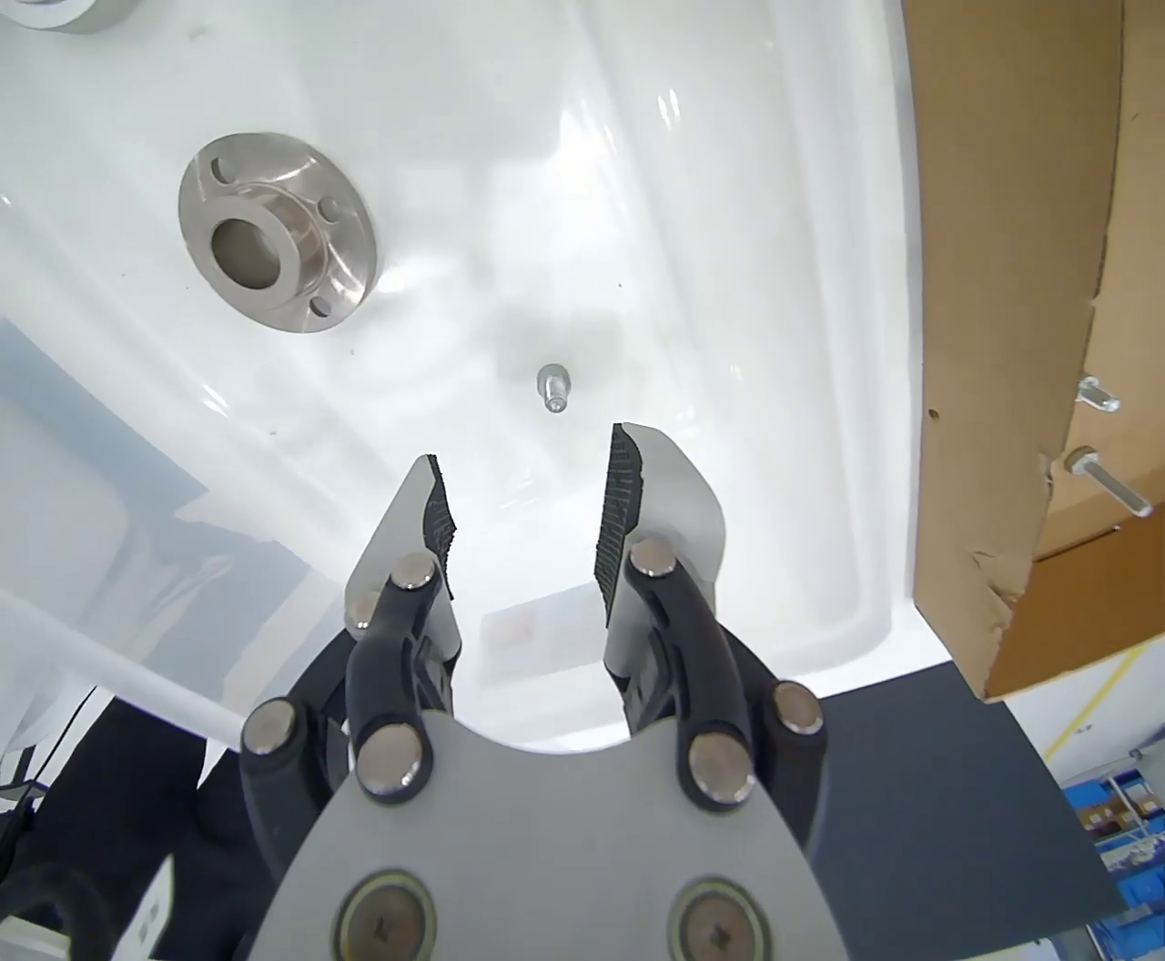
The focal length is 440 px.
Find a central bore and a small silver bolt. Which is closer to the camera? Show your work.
Central bore: at (247, 254), depth ~ 11.9 cm
Small silver bolt: at (552, 385), depth ~ 16.2 cm
Compare the depths: 11.9 < 16.2
Answer: central bore
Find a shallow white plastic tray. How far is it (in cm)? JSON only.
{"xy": [729, 273], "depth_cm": 14.4}
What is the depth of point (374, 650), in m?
0.07
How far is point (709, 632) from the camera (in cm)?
7.4
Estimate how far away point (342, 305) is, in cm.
13.9
